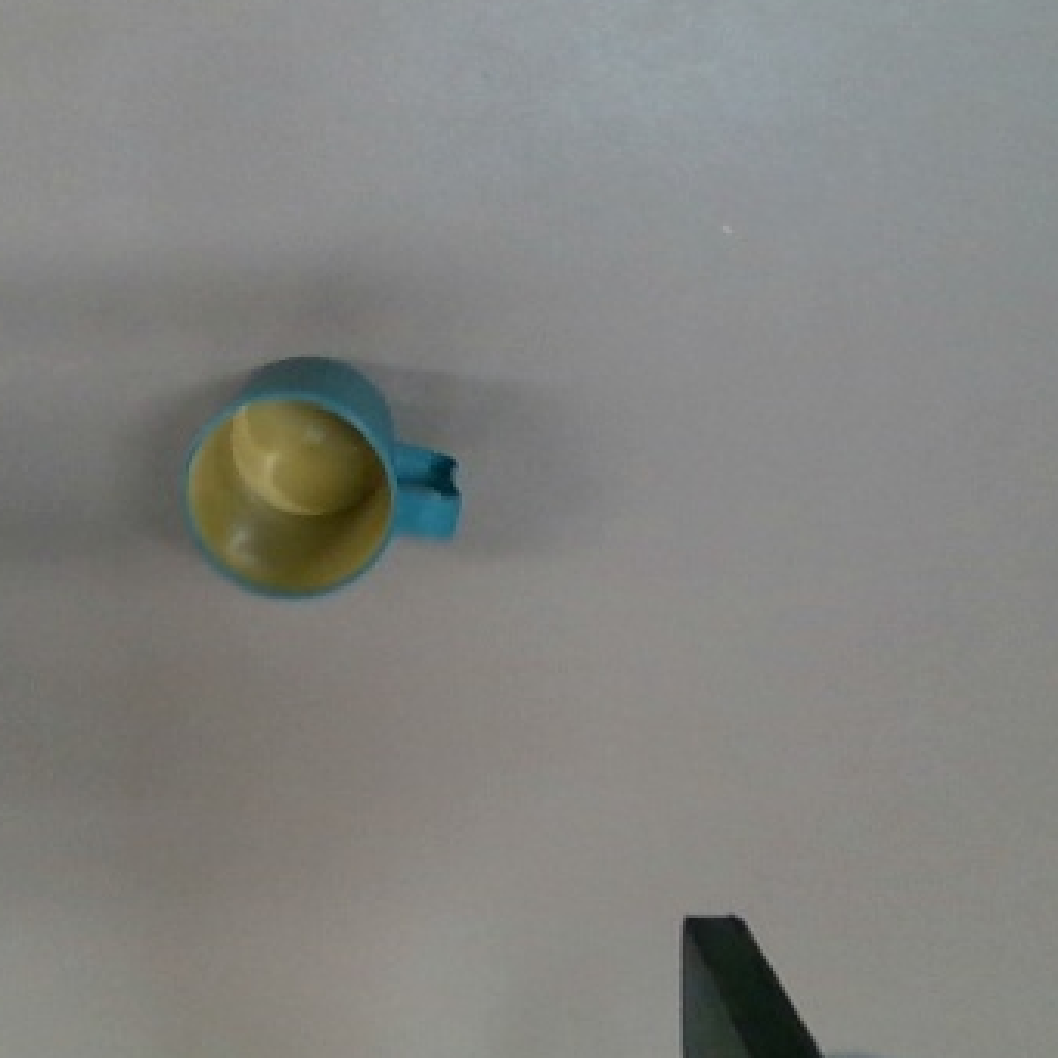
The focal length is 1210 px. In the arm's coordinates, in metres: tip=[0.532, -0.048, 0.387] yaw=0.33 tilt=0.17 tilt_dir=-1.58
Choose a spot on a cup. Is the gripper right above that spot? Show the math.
Cup: at (299, 491)
Spot straight below the gripper: (422, 403)
Gap right in the image ≈ -0.057 m
Gap up in the image ≈ -0.040 m
Image right, in the arm's axes = (cos(yaw), sin(yaw)) = (cos(0.33), sin(0.33)) = (0.946, 0.324)
Image up, in the arm's axes = (-sin(yaw), cos(yaw)) = (-0.324, 0.946)
Move = gap right × image right + gap up × image up = -0.057 × (0.946, 0.324) + (-0.040) × (-0.324, 0.946) = (-0.041, -0.056) m
Target = tip + move = (0.532, -0.048) + (-0.041, -0.056) = (0.491, -0.104) m
Distance to move = √((-0.041)² + (-0.056)²) = 0.069 m
Lined up (within 0.02 m)? 0.069 ≥ 0.02, so no
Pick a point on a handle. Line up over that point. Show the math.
Handle: at (432, 501)
Spot straight below the gripper: (422, 403)
Gap right in the image ≈ 0.006 m
Gap up in the image ≈ -0.024 m
Image right, in the arm's axes = (cos(yaw), sin(yaw)) = (cos(0.33), sin(0.33)) = (0.946, 0.324)
Image up, in the arm's axes = (-sin(yaw), cos(yaw)) = (-0.324, 0.946)
Move = gap right × image right + gap up × image up = 0.006 × (0.946, 0.324) + (-0.024) × (-0.324, 0.946) = (0.013, -0.021) m
Target = tip + move = (0.532, -0.048) + (0.013, -0.021) = (0.545, -0.069) m
Distance to move = √(0.013² + (-0.021)²) = 0.025 m
Lined up before moving (within 0.02 m)? 0.025 ≥ 0.02, so no
